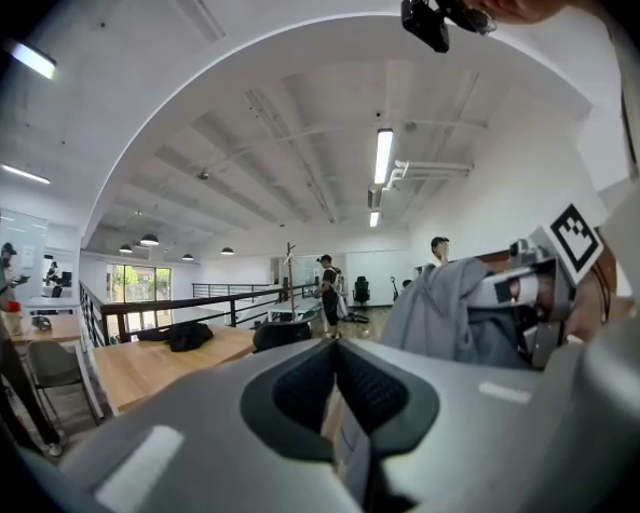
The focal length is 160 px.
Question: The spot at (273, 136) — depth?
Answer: About 2.2 m

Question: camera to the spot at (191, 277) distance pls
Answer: About 6.2 m

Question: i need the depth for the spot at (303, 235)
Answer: About 6.2 m

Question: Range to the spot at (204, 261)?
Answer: About 6.5 m

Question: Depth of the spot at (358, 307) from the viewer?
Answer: About 5.6 m

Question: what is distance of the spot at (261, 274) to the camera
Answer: About 6.1 m

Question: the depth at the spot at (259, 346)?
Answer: About 0.6 m

